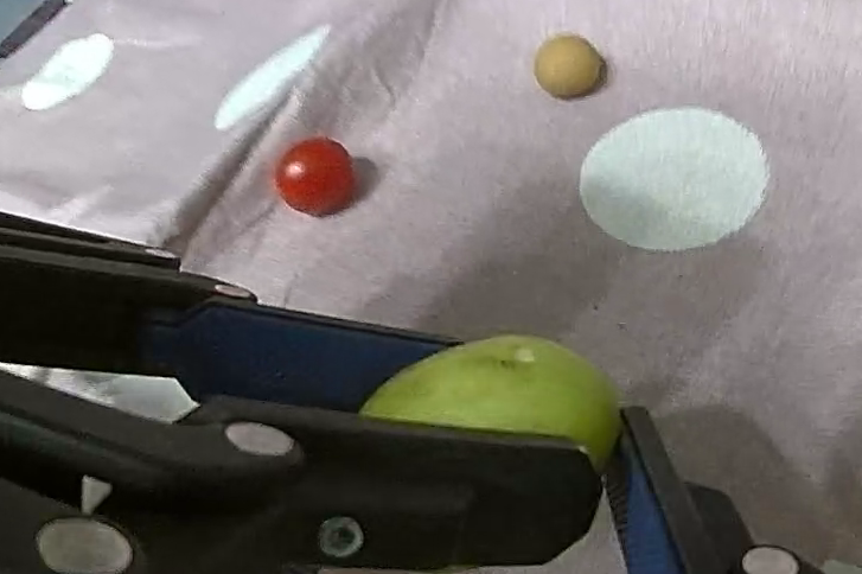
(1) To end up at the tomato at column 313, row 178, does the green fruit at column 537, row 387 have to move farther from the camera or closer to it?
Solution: Farther
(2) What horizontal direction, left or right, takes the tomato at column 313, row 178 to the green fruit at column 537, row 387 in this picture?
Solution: Right
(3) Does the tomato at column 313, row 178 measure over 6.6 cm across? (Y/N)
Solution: N
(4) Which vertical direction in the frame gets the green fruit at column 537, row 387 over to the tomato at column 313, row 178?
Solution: Up
